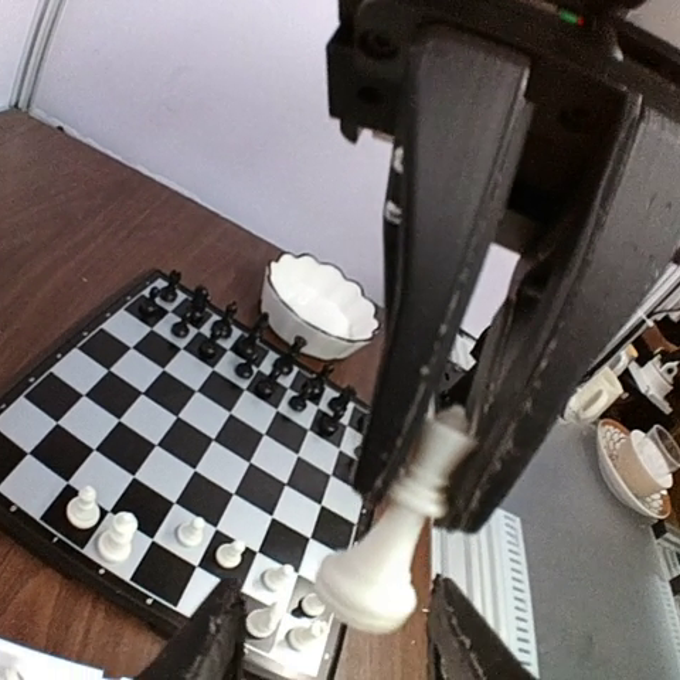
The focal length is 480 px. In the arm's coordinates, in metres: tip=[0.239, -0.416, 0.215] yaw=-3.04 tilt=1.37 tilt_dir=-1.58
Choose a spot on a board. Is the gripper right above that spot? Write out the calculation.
Board: pixel (123, 414)
Spot straight below the gripper: (338, 601)
Gap right in the picture ≈ -0.073 m
Gap up in the picture ≈ 0.177 m
Picture right, in the arm's axes = (cos(yaw), sin(yaw)) = (cos(-3.04), sin(-3.04)) = (-0.995, -0.101)
Picture up, in the arm's axes = (-sin(yaw), cos(yaw)) = (0.101, -0.995)
Move = gap right × picture right + gap up × picture up = -0.073 × (-0.995, -0.101) + 0.177 × (0.101, -0.995) = (0.091, -0.169) m
Target = tip + move = (0.239, -0.416) + (0.091, -0.169) = (0.330, -0.585) m
Distance to move = √(0.091² + (-0.169)²) = 0.192 m
Lined up (within 0.02 m)? 0.192 ≥ 0.02, so no
